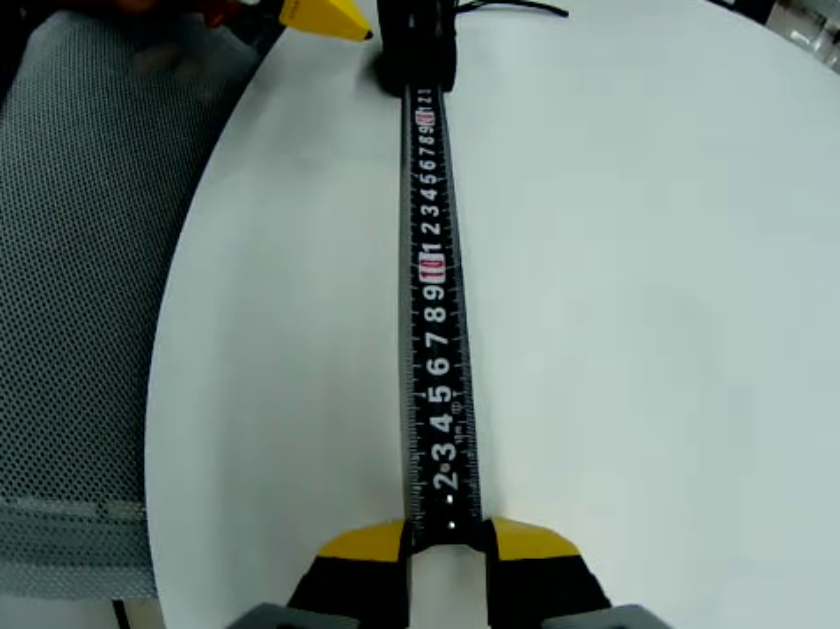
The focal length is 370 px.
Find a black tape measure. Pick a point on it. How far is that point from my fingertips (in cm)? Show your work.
Where the fingertips would meet: pixel (462, 514), depth ≈ 12.5 cm
Black tape measure: pixel (442, 478), depth ≈ 11.7 cm
Ahead = object depth − fingertip depth = 11.7 − 12.5 = -0.8 cm
Right of the fingertips ≈ -0.7 cm
Down from the fingertips ≈ -1.8 cm
Total distance = √(ahead² + right² + down²) = √((-0.8)² + (-0.7)² + (-1.8)²) = 2.1 cm
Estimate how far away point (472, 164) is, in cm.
17.8
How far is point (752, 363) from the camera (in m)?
0.139
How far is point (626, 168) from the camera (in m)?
0.174
